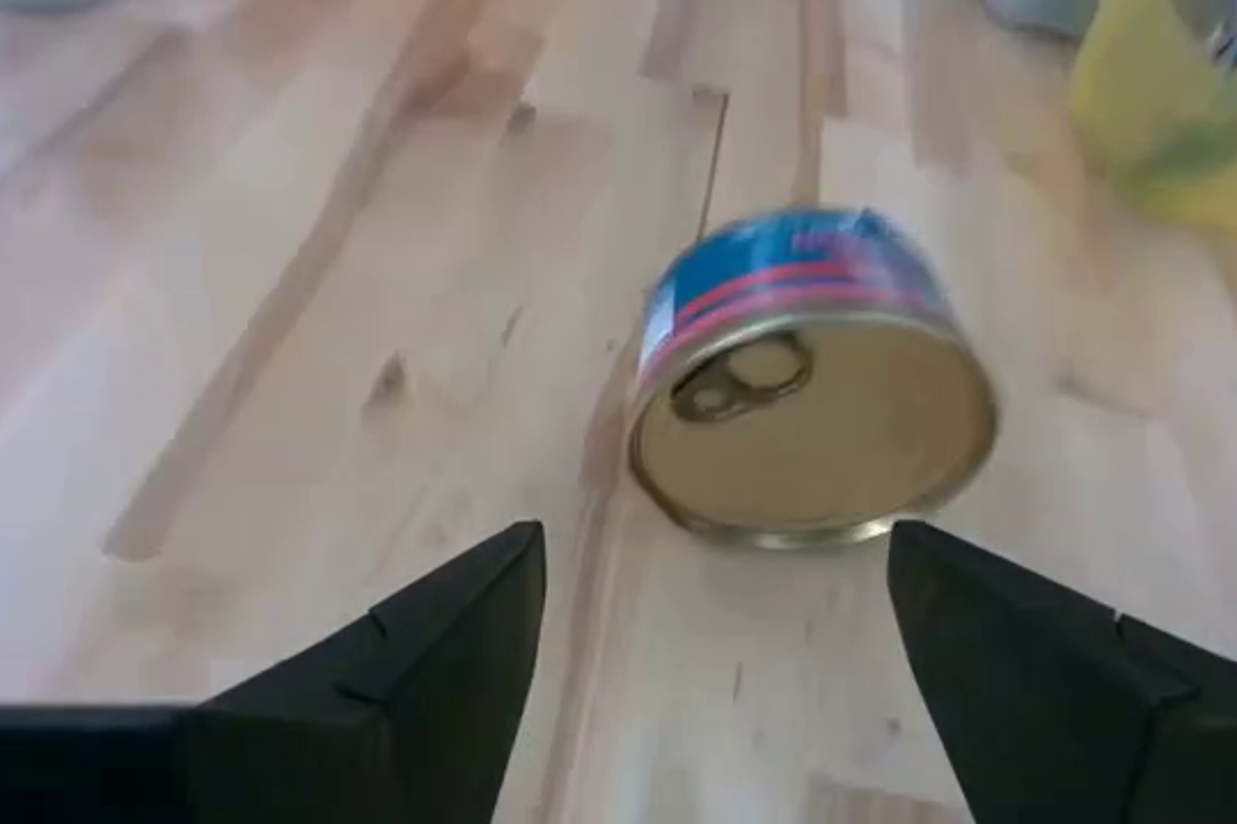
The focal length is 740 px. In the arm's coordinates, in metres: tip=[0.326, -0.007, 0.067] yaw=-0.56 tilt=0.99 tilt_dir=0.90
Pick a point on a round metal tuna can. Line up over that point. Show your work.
Round metal tuna can: at (816, 426)
Where the gripper would land: (645, 704)
Error right in the picture ≈ 0.033 m
Error up in the picture ≈ 0.050 m
Picture right, in the arm's axes = (cos(yaw), sin(yaw)) = (cos(-0.56), sin(-0.56)) = (0.847, -0.531)
Picture up, in the arm's axes = (-sin(yaw), cos(yaw)) = (0.531, 0.847)
Move = error right · picture right + error up · picture up = 0.033 · (0.847, -0.531) + 0.050 · (0.531, 0.847) = (0.055, 0.025) m
Target = tip + move = (0.326, -0.007) + (0.055, 0.025) = (0.381, 0.018) m
Length of the move = √(0.055² + 0.025²) = 0.060 m
Already lined up (within 0.02 m)? 0.060 ≥ 0.02, so no
